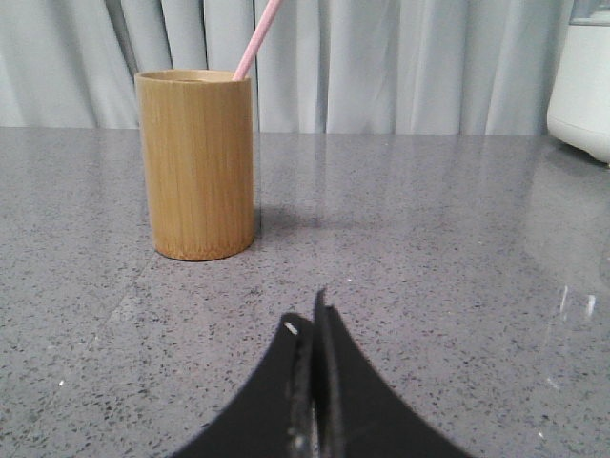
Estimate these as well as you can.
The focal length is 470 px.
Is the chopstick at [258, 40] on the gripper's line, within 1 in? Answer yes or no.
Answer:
No
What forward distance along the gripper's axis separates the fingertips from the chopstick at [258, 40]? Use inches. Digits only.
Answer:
9.6
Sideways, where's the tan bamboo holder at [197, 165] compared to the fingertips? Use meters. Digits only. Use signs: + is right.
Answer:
-0.077
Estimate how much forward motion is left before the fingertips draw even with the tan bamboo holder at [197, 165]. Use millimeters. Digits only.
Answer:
218
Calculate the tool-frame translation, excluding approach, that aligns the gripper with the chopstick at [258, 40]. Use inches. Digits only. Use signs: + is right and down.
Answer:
[-1.3, -2.8]
